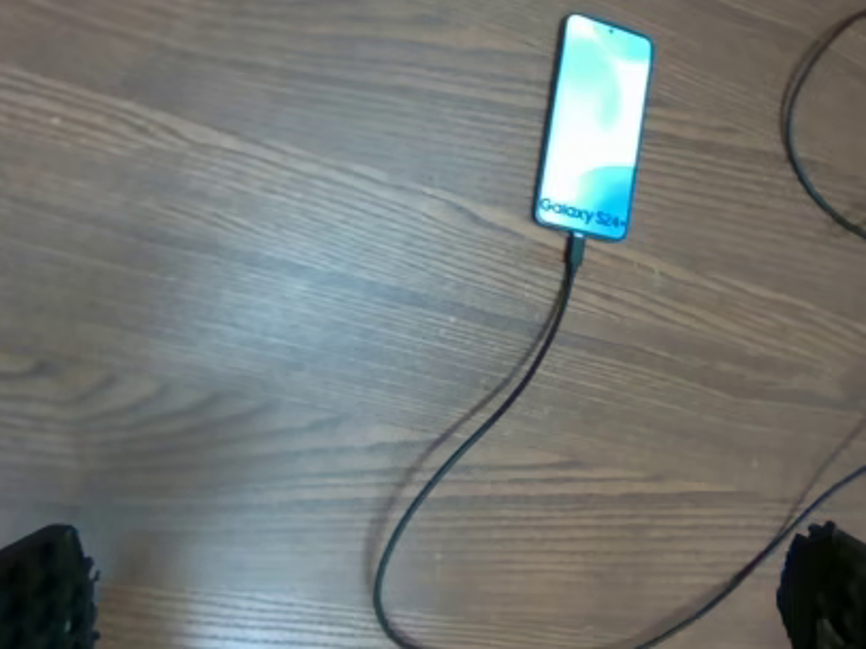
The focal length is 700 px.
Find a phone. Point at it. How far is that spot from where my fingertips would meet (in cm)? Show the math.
Where the fingertips would meet: at (417, 567), depth ~ 9.5 cm
Phone: at (585, 188), depth ~ 49.9 cm
Ahead = object depth - fingertip depth = 49.9 - 9.5 = 40.4 cm
Right of the fingertips ~ 11.7 cm
Down from the fingertips ~ -12.9 cm
Total distance = sqrt(ahead**2 + right**2 + down**2) = sqrt(40.4**2 + 11.7**2 + (-12.9)**2) = 44.0 cm
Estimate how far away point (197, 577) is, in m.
0.426
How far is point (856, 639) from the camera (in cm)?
7.4
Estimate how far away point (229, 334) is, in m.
0.432
